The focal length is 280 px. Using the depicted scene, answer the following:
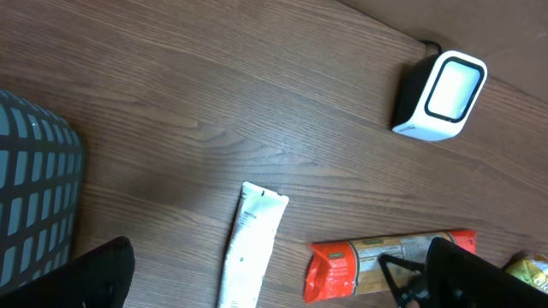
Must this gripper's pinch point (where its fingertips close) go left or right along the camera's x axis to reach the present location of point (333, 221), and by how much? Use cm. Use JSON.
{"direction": "right", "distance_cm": 9.1}

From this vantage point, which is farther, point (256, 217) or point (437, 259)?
point (256, 217)

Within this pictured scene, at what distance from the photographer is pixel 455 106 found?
40.1 centimetres

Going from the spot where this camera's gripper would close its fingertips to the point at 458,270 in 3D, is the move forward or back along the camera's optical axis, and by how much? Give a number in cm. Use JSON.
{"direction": "back", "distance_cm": 2.7}

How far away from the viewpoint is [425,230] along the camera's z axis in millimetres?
474

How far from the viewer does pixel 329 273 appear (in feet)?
1.29

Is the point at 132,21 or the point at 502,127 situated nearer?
the point at 132,21

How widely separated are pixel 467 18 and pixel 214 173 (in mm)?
425

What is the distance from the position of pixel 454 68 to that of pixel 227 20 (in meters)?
0.33

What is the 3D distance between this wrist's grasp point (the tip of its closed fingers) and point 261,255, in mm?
303

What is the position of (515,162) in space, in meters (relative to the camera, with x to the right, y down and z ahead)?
(0.453, 0.015, 0.519)

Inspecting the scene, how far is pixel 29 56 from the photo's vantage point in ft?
1.12

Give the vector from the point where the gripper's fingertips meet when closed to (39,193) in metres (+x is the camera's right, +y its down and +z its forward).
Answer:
(-0.209, 0.001, 0.149)

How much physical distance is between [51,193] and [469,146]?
61.2 centimetres

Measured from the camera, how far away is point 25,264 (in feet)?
0.77

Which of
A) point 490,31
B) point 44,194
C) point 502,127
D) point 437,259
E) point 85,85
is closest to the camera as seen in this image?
point 437,259

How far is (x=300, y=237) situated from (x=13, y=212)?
32.9 centimetres

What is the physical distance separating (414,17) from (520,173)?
1.193 ft

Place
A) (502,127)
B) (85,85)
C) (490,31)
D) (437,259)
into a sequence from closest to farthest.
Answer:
(437,259)
(85,85)
(490,31)
(502,127)

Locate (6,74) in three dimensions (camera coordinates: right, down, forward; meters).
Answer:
(-0.328, -0.098, 0.336)

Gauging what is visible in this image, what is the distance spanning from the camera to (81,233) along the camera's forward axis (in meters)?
0.35

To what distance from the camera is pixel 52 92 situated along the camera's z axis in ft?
1.14

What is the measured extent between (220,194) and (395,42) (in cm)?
37.3

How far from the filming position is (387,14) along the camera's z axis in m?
0.43

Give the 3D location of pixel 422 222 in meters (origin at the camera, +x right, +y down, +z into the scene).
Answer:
(0.250, 0.116, 0.472)

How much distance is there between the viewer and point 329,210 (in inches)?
17.03

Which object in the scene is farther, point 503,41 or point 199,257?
point 503,41
